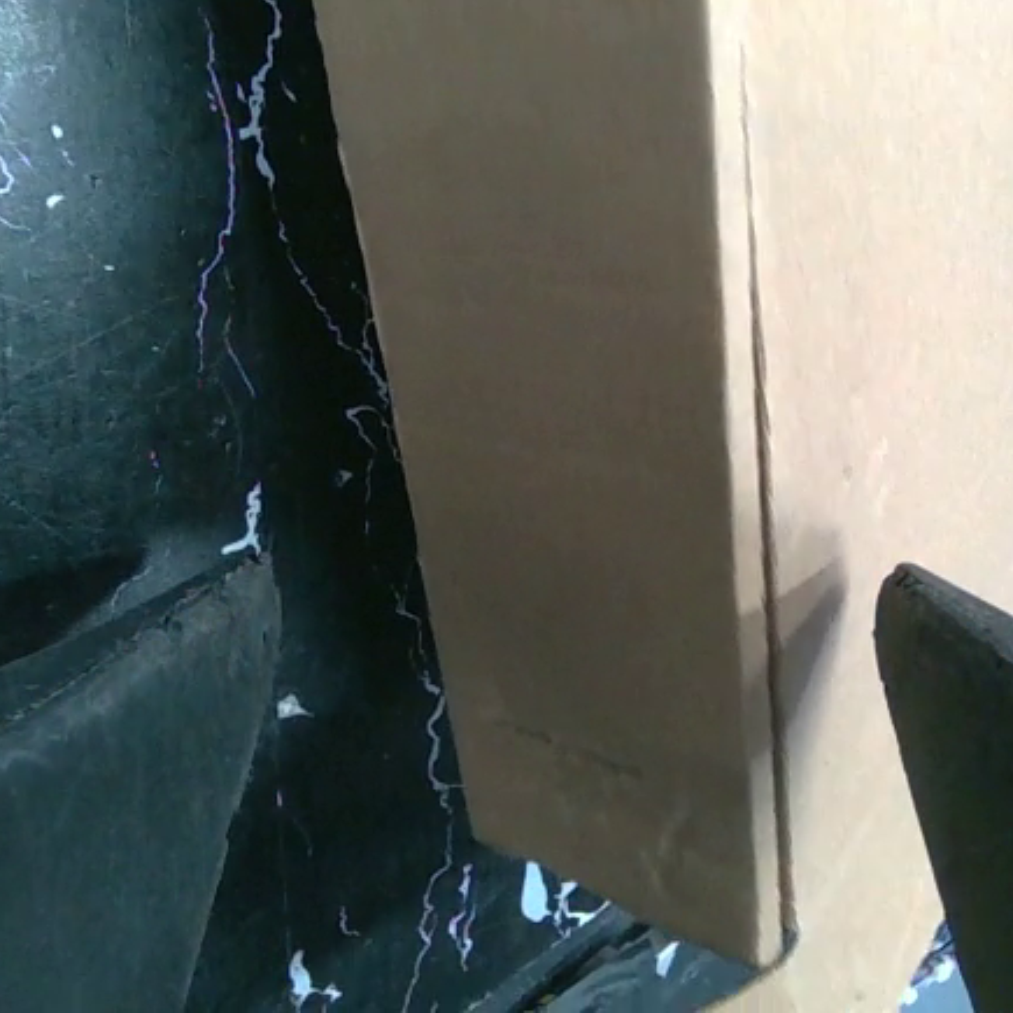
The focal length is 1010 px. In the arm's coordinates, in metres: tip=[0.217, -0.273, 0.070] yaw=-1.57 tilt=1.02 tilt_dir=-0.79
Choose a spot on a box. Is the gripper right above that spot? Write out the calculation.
Box: pixel (734, 117)
Where the gripper would land: (573, 583)
Error right in the picture: about -0.011 m, after correcting for the viewing angle (in raw pixels, the point is right of the landing spot)
Error up in the picture: about 0.062 m
Picture right, in the arm's axes = (cos(yaw), sin(yaw)) = (cos(-1.57), sin(-1.57)) = (0.001, -1.000)
Picture up, in the arm's axes = (-sin(yaw), cos(yaw)) = (1.000, 0.001)
Move = error right * picture right + error up * picture up = -0.011 * (0.001, -1.000) + 0.062 * (1.000, 0.001) = (0.062, 0.011) m
New position = tip + move = (0.217, -0.273) + (0.062, 0.011) = (0.279, -0.262) m
Distance to move = sqrt(0.062^2 + 0.011^2) = 0.063 m
Lined up (within 0.02 m)? 0.063 >= 0.02, so no
